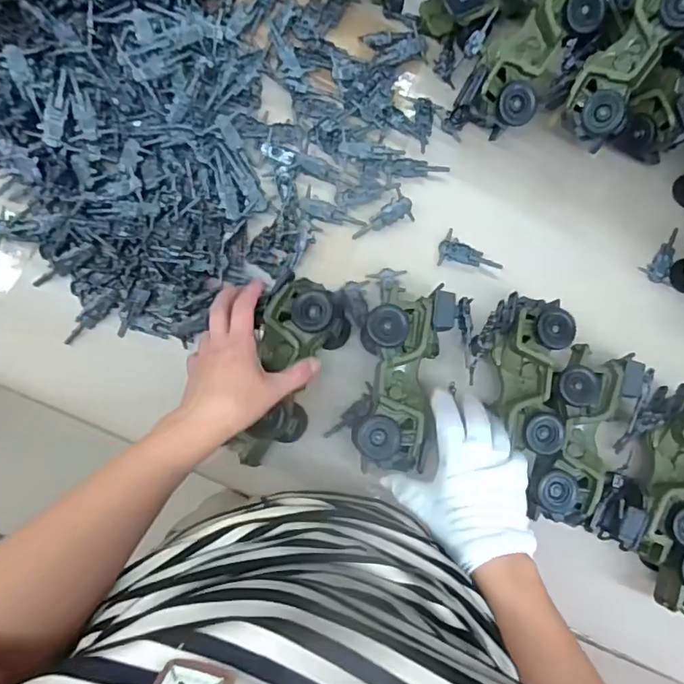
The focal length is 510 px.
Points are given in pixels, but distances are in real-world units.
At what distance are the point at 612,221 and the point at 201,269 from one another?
502 millimetres

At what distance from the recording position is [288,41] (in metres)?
0.631

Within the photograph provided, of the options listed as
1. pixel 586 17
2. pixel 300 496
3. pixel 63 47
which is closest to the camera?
pixel 300 496

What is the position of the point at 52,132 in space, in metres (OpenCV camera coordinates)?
(-0.297, -0.218, 0.583)

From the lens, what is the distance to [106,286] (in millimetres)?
584

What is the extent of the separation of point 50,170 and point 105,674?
546 millimetres

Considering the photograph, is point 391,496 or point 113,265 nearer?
point 391,496

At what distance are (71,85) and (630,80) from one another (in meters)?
0.590

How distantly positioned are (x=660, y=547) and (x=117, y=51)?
807 millimetres

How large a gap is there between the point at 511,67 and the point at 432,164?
0.132 meters

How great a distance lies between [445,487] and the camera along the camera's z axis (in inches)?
17.46

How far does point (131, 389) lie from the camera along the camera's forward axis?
2.019 ft

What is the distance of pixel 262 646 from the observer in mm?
194

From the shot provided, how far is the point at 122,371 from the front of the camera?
2.005 feet

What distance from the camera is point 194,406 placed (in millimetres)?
430

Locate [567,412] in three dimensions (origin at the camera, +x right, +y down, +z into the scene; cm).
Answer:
(25.0, 7.7, 53.1)

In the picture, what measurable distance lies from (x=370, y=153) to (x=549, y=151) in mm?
232

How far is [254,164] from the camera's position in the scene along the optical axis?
0.624 metres

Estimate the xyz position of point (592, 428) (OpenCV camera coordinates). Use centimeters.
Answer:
(28.3, 9.7, 53.7)

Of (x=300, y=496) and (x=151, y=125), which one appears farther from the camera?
(x=151, y=125)

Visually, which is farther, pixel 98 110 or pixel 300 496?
pixel 98 110

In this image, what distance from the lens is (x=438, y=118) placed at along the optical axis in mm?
620

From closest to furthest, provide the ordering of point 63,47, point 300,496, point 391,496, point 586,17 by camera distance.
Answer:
1. point 300,496
2. point 391,496
3. point 586,17
4. point 63,47
